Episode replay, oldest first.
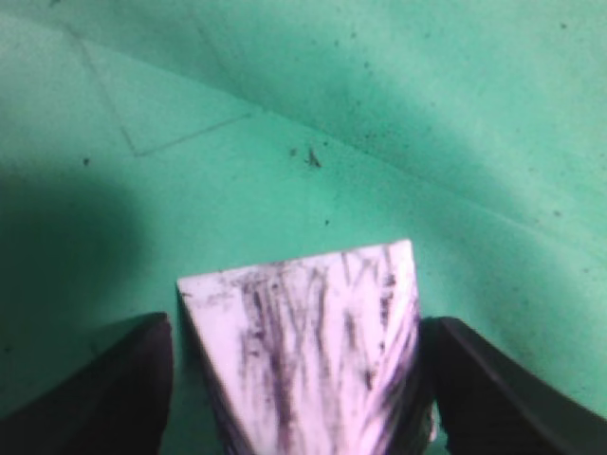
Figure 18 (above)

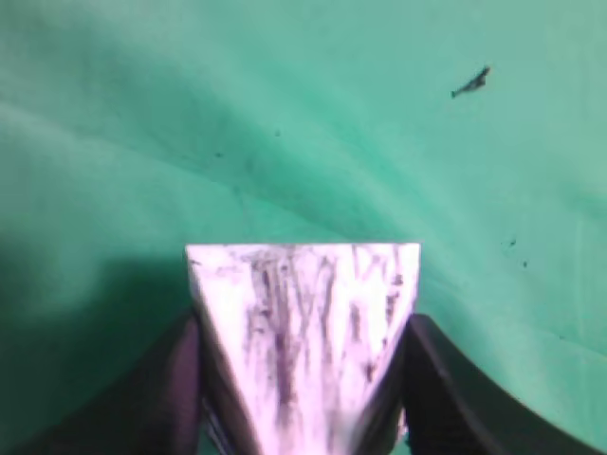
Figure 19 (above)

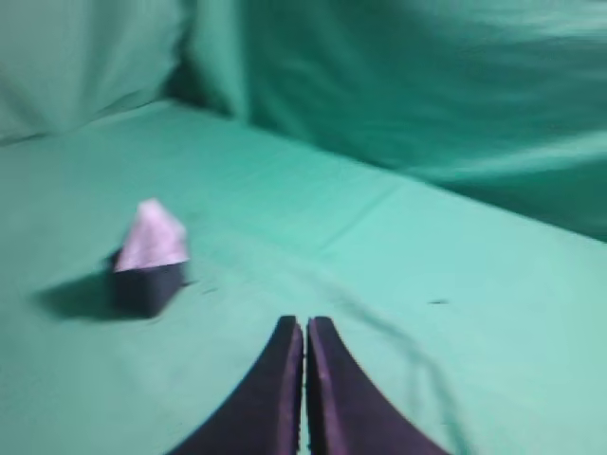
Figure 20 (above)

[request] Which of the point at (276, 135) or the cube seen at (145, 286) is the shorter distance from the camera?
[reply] The cube seen at (145, 286).
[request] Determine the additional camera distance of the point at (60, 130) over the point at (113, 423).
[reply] 51.6 cm.
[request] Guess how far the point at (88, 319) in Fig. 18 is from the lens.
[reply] 11.6 cm.
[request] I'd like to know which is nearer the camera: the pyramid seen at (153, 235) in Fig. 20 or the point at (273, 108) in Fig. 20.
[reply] The pyramid seen at (153, 235) in Fig. 20.
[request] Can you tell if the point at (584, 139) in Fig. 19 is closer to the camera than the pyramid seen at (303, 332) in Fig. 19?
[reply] Nope.
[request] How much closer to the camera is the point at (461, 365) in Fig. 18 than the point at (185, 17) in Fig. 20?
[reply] 86.7 cm.
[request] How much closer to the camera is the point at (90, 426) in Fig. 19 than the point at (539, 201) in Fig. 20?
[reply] 65.3 cm.
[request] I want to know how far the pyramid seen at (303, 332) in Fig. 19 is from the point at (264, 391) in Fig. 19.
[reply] 1.6 cm.
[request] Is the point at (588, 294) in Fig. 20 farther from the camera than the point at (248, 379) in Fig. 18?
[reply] Yep.
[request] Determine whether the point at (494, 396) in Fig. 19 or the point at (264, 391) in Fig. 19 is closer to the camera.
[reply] The point at (494, 396) in Fig. 19.
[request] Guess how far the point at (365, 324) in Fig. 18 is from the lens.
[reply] 10.9 cm.
